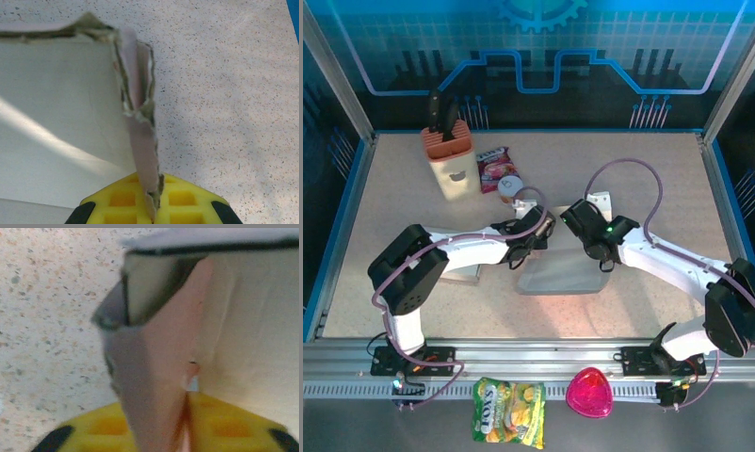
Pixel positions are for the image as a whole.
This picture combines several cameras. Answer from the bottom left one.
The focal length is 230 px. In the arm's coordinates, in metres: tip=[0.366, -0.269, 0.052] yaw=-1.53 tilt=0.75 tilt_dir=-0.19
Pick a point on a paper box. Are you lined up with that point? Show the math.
Paper box: at (272, 328)
Spot straight below the gripper: (156, 397)
Offset right in the image: about 0.064 m
Offset up in the image: about 0.038 m
Image right, in the arm's axes = (cos(yaw), sin(yaw)) = (cos(-1.53), sin(-1.53)) = (0.041, -0.999)
Image up, in the arm's axes = (-sin(yaw), cos(yaw)) = (0.999, 0.041)
Move = offset right * image right + offset up * image up = 0.064 * (0.041, -0.999) + 0.038 * (0.999, 0.041) = (0.041, -0.062) m
New position = tip + move = (0.366, -0.269) + (0.041, -0.062) = (0.407, -0.331) m
Distance to move = sqrt(0.041^2 + (-0.062)^2) = 0.074 m
Lined up (within 0.02 m)? 0.074 >= 0.02, so no
